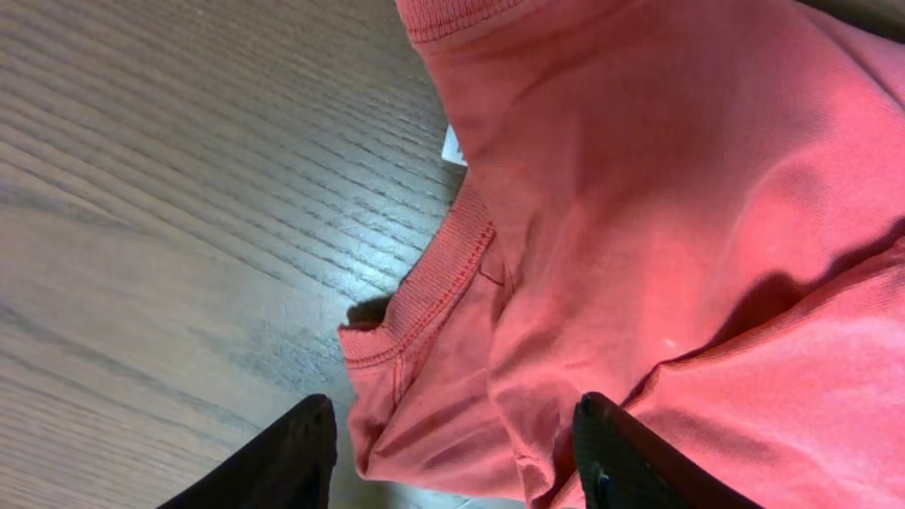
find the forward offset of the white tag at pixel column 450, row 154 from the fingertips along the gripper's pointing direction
8.8 cm
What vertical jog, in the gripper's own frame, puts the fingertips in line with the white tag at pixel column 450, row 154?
3.3 cm up
